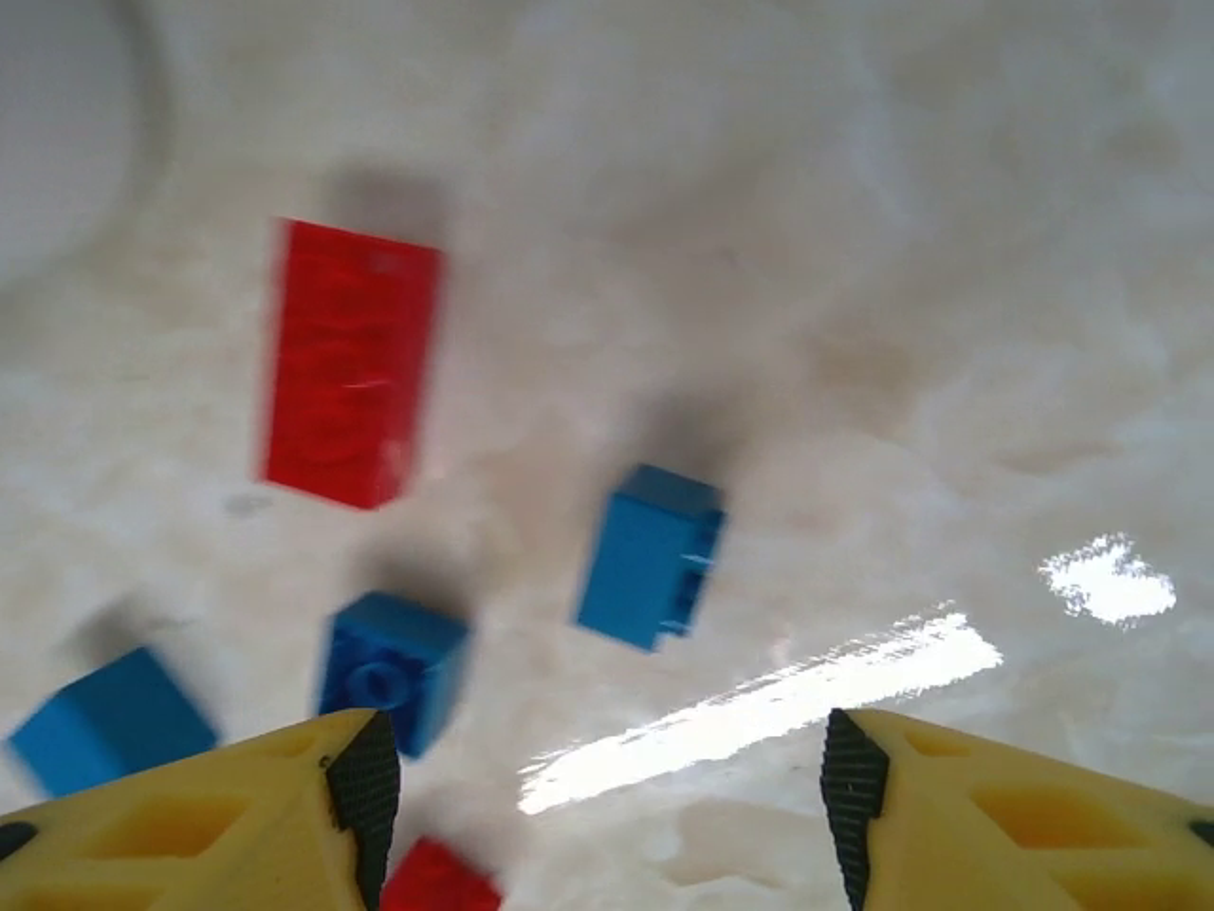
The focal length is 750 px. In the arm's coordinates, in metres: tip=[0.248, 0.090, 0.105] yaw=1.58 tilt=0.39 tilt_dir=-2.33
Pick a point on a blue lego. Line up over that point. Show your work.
Blue lego: pixel (664, 520)
Where the gripper would land: (698, 576)
Gap right in the image: about -0.006 m
Gap up in the image: about 0.012 m
Image right, in the arm's axes = (cos(yaw), sin(yaw)) = (cos(1.58), sin(1.58)) = (-0.009, 1.000)
Image up, in the arm's axes = (-sin(yaw), cos(yaw)) = (-1.000, -0.009)
Move = gap right * image right + gap up * image up = -0.006 * (-0.009, 1.000) + 0.012 * (-1.000, -0.009) = (-0.012, -0.006) m
Target = tip + move = (0.248, 0.090) + (-0.012, -0.006) = (0.236, 0.084) m
Length of the move = sqrt((-0.012)^2 + (-0.006)^2) = 0.013 m
Lined up before the move (within 0.02 m)? 0.013 < 0.02, so yes
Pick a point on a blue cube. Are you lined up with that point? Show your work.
Blue cube: pixel (393, 663)
Where the gripper would land: (698, 576)
Gap right in the image: about -0.076 m
Gap up in the image: about -0.031 m
Image right, in the arm's axes = (cos(yaw), sin(yaw)) = (cos(1.58), sin(1.58)) = (-0.009, 1.000)
Image up, in the arm's axes = (-sin(yaw), cos(yaw)) = (-1.000, -0.009)
Move = gap right * image right + gap up * image up = -0.076 * (-0.009, 1.000) + (-0.031) * (-1.000, -0.009) = (0.032, -0.076) m
Target = tip + move = (0.248, 0.090) + (0.032, -0.076) = (0.280, 0.014) m
Length of the move = sqrt(0.032^2 + (-0.076)^2) = 0.082 m
Lined up (within 0.02 m)? 0.082 >= 0.02, so no
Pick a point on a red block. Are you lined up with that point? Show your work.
Red block: pixel (361, 295)
Where the gripper would land: (698, 576)
Gap right in the image: about -0.077 m
Gap up in the image: about 0.059 m
Image right, in the arm's axes = (cos(yaw), sin(yaw)) = (cos(1.58), sin(1.58)) = (-0.009, 1.000)
Image up, in the arm's axes = (-sin(yaw), cos(yaw)) = (-1.000, -0.009)
Move = gap right * image right + gap up * image up = -0.077 * (-0.009, 1.000) + 0.059 * (-1.000, -0.009) = (-0.058, -0.078) m
Target = tip + move = (0.248, 0.090) + (-0.058, -0.078) = (0.190, 0.012) m
Length of the move = sqrt((-0.058)^2 + (-0.078)^2) = 0.097 m
Lined up (within 0.02 m)? 0.097 >= 0.02, so no
